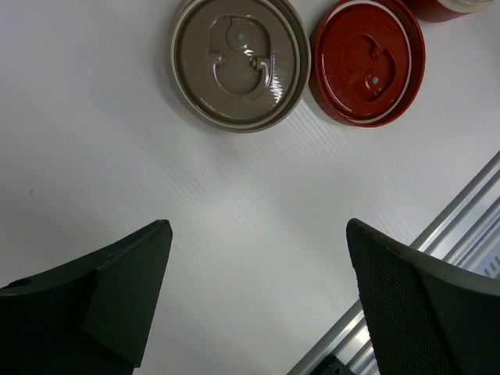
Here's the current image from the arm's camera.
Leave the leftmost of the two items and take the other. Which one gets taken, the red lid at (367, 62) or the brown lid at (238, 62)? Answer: the red lid
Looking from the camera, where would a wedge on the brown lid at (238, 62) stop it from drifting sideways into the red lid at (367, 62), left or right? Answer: right
